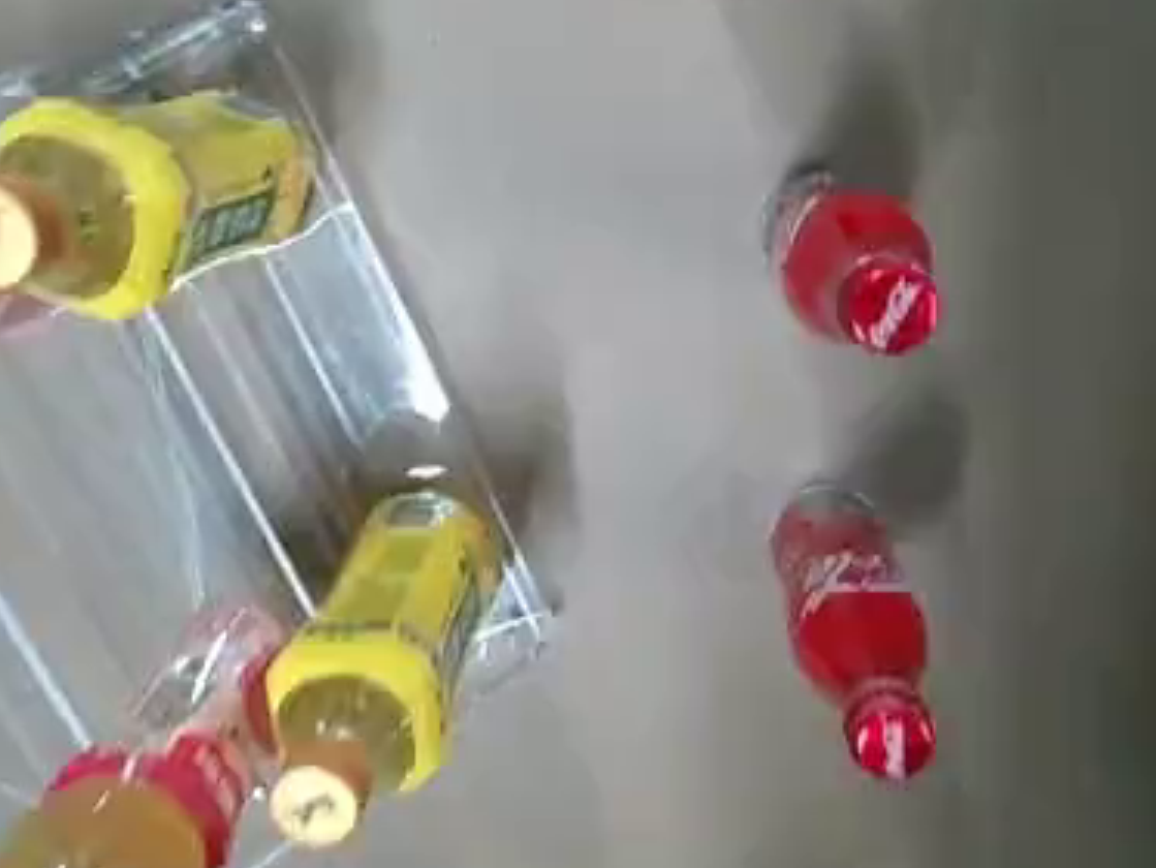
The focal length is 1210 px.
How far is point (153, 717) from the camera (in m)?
0.434
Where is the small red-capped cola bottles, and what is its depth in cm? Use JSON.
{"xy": [850, 606], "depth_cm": 45.3}
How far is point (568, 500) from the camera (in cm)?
57.4
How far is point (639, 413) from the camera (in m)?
0.556
